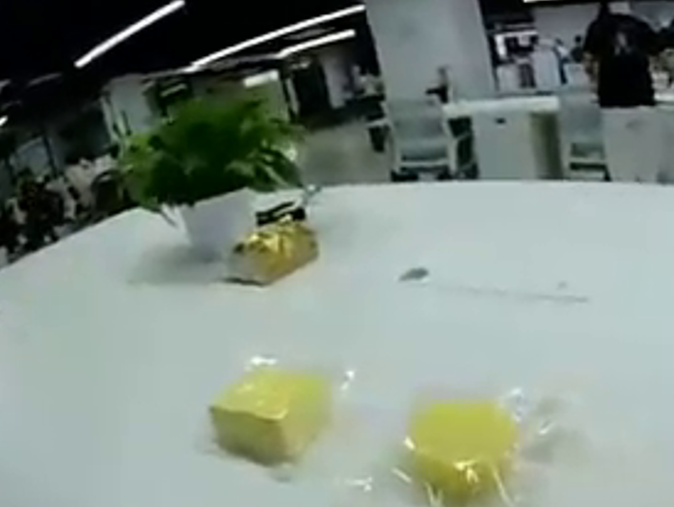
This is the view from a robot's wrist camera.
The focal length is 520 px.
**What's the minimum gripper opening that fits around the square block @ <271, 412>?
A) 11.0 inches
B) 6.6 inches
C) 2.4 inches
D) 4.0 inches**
D

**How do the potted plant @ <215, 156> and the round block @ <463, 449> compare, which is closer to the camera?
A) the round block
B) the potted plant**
A

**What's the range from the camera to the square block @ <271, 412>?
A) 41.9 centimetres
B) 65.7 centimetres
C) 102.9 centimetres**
A

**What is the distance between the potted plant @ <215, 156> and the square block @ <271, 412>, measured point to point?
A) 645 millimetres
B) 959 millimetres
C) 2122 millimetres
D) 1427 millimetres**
A

